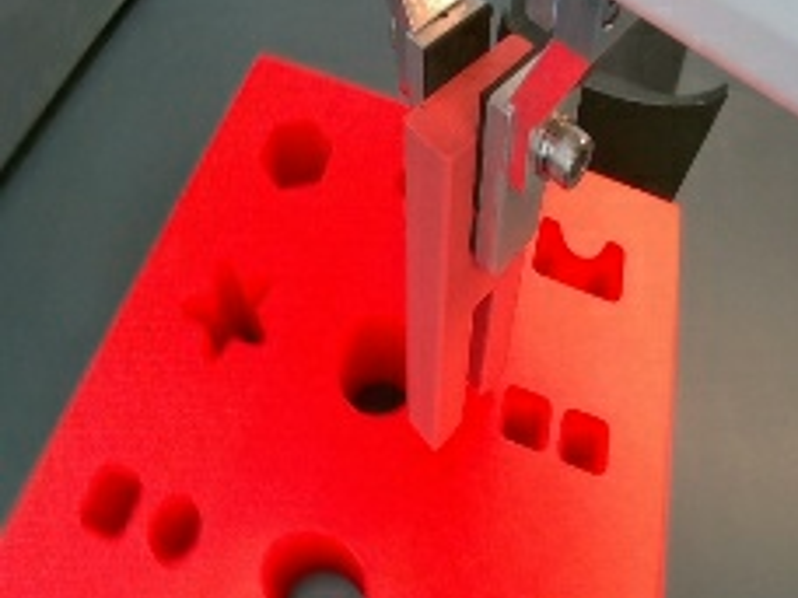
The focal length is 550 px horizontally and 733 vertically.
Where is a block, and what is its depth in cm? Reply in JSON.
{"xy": [239, 438], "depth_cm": 21.0}
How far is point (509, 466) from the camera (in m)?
0.215
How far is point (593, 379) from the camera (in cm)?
23.3
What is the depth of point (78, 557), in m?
0.188
